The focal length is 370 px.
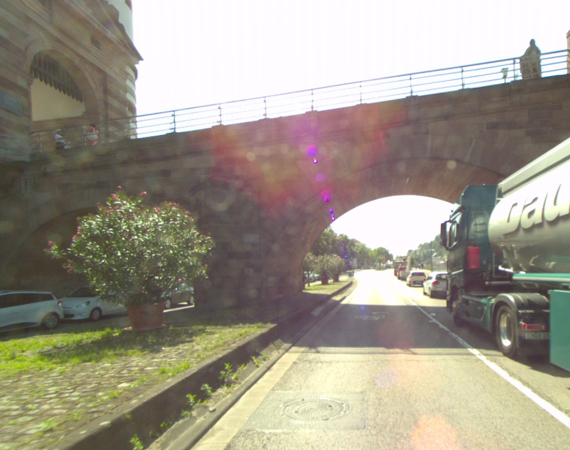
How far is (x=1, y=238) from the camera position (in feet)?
56.5

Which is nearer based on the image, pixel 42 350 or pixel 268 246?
pixel 42 350

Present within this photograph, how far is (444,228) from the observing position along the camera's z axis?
10219mm

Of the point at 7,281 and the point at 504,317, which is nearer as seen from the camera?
the point at 504,317

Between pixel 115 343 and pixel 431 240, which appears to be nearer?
pixel 115 343

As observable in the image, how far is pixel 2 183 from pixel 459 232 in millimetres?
16999

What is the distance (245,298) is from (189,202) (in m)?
4.31

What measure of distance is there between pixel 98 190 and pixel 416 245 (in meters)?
56.4

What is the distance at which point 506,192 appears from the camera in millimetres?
7283

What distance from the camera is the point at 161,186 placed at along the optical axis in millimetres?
15637

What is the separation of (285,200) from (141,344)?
799 centimetres

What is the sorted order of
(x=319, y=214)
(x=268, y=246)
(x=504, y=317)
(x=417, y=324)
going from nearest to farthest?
1. (x=504, y=317)
2. (x=417, y=324)
3. (x=268, y=246)
4. (x=319, y=214)

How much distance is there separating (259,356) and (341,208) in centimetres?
1253

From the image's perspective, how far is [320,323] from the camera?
11.7 meters

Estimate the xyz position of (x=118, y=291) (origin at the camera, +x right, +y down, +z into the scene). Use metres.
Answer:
(-3.42, 1.44, 8.59)

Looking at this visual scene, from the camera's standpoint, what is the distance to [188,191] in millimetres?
15391

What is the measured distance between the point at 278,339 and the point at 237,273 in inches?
233

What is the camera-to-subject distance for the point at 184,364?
18.0 feet

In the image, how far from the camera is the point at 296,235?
53.4 feet

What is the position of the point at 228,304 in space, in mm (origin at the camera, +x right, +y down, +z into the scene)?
(-1884, 2813, 13443)

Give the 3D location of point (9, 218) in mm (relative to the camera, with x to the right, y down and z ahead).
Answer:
(-10599, -87, 17211)

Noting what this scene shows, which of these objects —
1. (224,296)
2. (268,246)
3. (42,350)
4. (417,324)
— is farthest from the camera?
(268,246)

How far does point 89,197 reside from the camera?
53.8 ft
